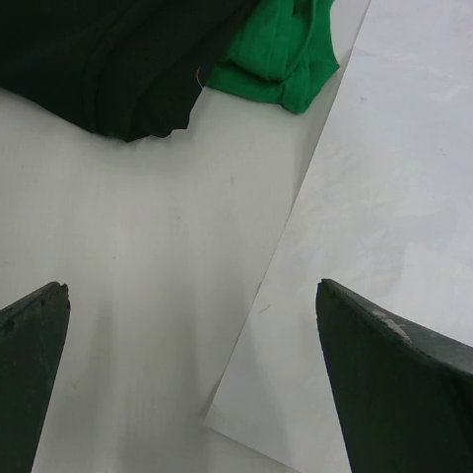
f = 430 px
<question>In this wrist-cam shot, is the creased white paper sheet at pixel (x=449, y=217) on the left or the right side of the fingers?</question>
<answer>right</answer>
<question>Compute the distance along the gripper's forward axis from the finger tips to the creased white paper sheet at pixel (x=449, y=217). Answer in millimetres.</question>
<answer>71 millimetres</answer>
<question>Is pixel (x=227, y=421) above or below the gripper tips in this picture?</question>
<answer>below</answer>
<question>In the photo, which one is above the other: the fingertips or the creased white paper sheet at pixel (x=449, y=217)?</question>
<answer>the creased white paper sheet at pixel (x=449, y=217)</answer>
